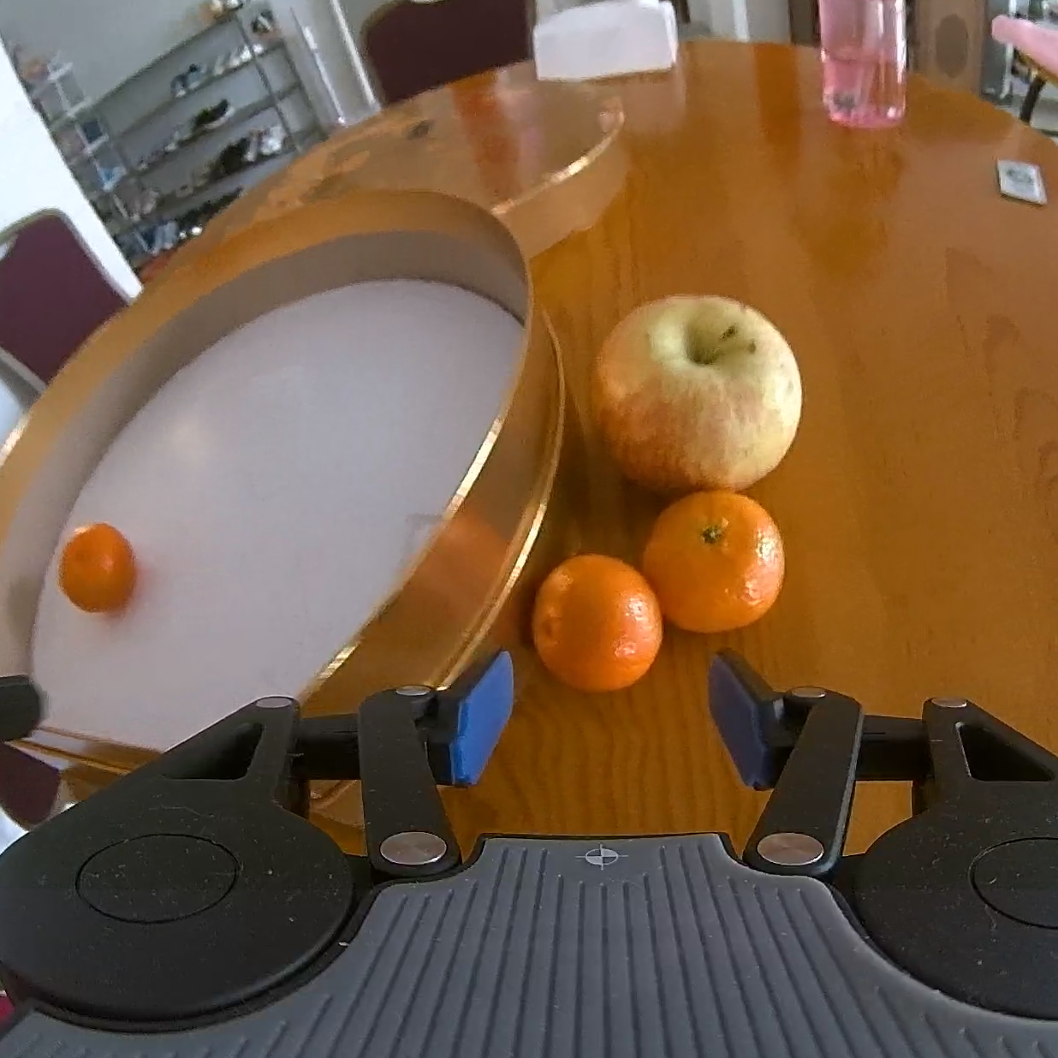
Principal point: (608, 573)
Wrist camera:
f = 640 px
- Measured from the camera, what are the coordinates of the apple along x right, y up, z backward? Please use centimetres.
= 2.9, 4.1, -20.6
- Please provide the camera-relative position of the small remote as an (x, y, z) triple in centimetres, using the convention x right, y up, z backward.
= 31.8, 26.3, -36.6
